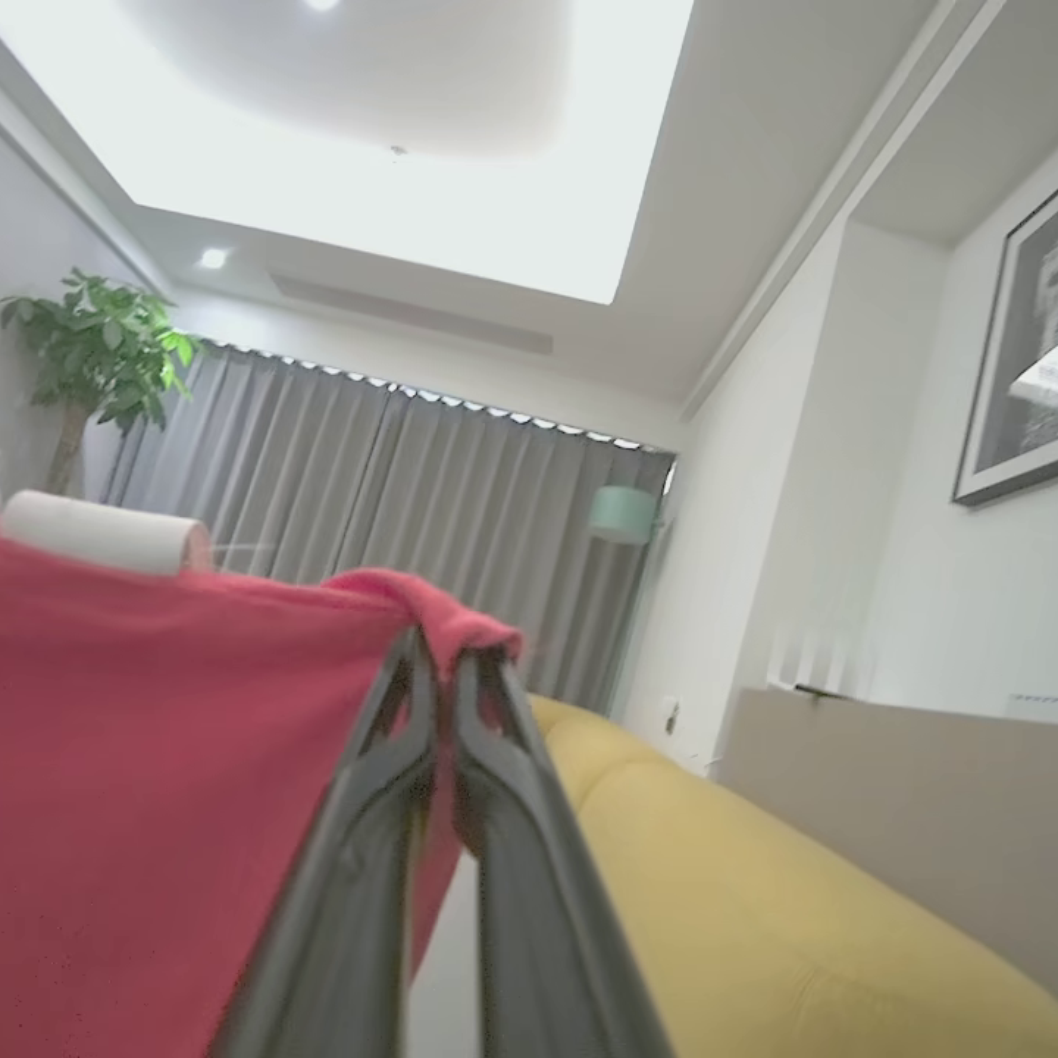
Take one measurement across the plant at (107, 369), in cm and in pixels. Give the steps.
True size ≈ 74.9 cm
Endpoints: (34, 390), (192, 346)
Size in pixels = √((192 - 34)² + (390 - 346)²) = 164 px
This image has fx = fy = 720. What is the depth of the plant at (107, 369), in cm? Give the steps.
Depth = focal length × true size / size in pixels = 720 × 74.9 / 164 = 328.8 cm
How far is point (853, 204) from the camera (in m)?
1.809
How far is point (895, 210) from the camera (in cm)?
173.9
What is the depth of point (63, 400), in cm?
340.6
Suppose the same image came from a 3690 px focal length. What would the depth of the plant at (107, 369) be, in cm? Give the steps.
Depth = focal length × true size / size in pixels = 3690 × 74.9 / 164 = 1685.2 cm
